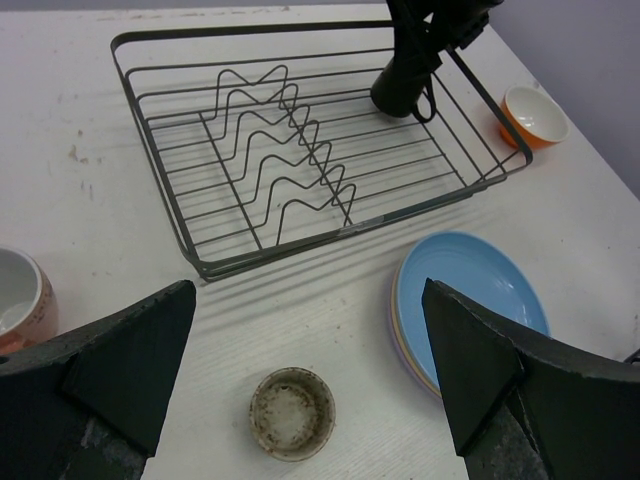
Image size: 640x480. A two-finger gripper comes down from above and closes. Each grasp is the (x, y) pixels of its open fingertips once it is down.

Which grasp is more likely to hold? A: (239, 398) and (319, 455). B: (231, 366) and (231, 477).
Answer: A

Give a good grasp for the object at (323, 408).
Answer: [[271, 366], [300, 468]]

